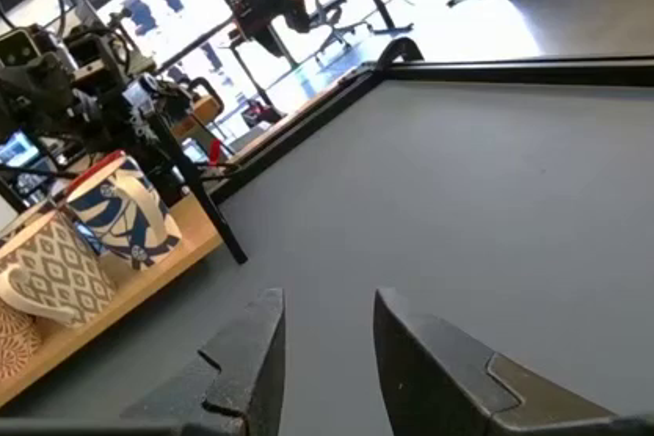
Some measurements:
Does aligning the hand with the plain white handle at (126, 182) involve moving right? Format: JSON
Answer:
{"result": false}
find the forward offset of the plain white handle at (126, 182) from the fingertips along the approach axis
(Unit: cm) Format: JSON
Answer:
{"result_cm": 37.5}
